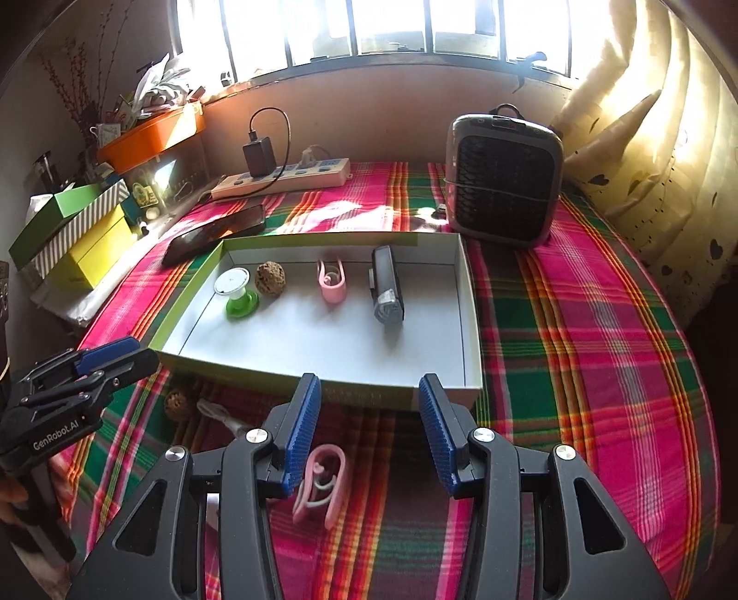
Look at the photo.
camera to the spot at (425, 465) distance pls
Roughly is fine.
15 cm.
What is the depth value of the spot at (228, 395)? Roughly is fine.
19 cm.
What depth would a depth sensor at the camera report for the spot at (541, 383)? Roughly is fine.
17 cm.
